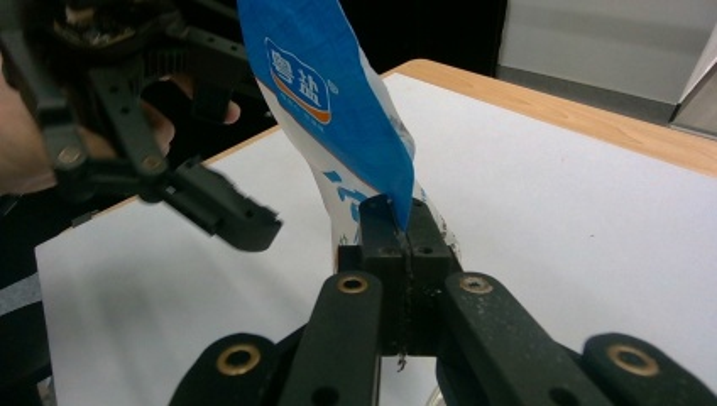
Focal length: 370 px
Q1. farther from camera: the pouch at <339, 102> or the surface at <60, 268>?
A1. The more distant is the surface at <60, 268>.

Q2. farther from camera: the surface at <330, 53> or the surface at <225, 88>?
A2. The more distant is the surface at <225, 88>.

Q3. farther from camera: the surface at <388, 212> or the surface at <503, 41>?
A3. The more distant is the surface at <503, 41>.

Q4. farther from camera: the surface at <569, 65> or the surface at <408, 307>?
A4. The more distant is the surface at <569, 65>.

